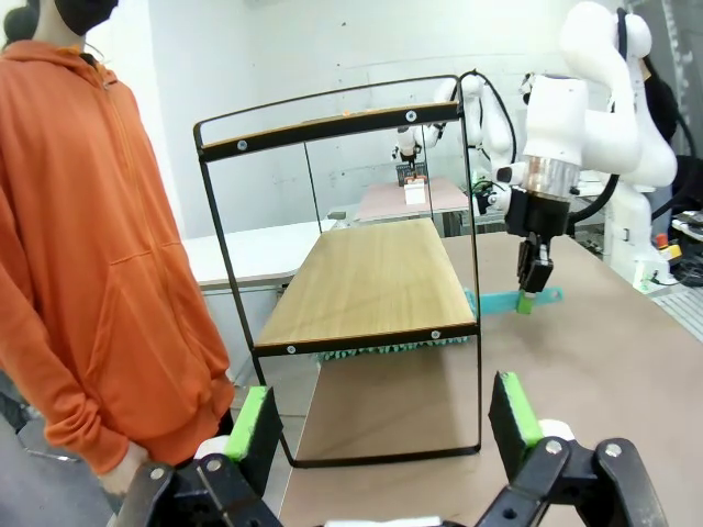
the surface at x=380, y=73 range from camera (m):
3.2
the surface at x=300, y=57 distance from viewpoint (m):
3.2
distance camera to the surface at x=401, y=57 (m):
3.1
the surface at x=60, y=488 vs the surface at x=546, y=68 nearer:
surface at x=60, y=488
